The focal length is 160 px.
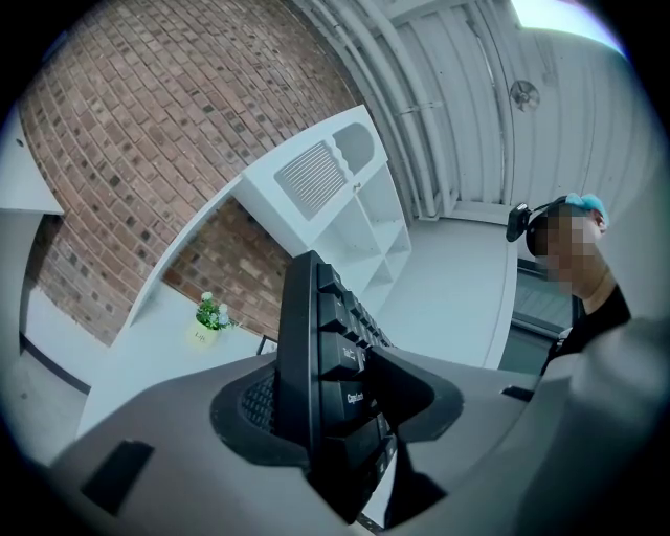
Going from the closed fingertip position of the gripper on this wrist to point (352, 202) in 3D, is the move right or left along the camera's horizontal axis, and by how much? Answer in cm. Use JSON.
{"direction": "right", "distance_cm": 6.9}

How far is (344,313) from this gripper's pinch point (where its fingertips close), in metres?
0.026

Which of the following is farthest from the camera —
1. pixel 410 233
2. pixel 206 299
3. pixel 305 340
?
pixel 410 233

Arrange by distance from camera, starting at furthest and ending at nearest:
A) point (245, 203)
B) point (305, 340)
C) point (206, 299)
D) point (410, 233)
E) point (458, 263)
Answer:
point (410, 233)
point (458, 263)
point (245, 203)
point (206, 299)
point (305, 340)

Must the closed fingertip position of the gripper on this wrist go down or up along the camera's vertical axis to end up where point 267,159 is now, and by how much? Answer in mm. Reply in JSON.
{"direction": "up", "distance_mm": 371}

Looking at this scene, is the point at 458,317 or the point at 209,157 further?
the point at 458,317

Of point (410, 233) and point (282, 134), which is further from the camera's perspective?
point (410, 233)

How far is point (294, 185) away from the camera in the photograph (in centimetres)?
46.6

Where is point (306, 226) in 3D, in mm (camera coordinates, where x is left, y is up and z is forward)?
(100, 144, 517)

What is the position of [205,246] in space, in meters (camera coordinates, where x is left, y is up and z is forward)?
(0.565, 0.099, 0.568)

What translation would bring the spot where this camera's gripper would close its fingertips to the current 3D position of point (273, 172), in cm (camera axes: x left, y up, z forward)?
(19.0, 33.9, 29.3)

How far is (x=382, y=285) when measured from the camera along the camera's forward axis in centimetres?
112.9

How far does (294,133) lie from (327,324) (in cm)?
100.5

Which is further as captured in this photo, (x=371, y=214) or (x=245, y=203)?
(x=371, y=214)

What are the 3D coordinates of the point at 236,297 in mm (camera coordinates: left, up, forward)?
(497, -142, 704)

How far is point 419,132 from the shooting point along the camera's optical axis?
100.7 centimetres

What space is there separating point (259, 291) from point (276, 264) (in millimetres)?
174

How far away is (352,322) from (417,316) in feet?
4.325

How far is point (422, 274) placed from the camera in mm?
1388

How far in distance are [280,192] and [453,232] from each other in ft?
5.812

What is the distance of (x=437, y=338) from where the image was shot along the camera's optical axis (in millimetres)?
1009

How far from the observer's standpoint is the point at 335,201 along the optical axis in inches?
22.42

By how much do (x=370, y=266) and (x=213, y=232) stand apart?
0.816 metres

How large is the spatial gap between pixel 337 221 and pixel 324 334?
872 millimetres

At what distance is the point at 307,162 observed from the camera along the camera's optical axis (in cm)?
46.7

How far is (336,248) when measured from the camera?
98.3cm

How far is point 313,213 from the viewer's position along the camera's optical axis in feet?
1.759
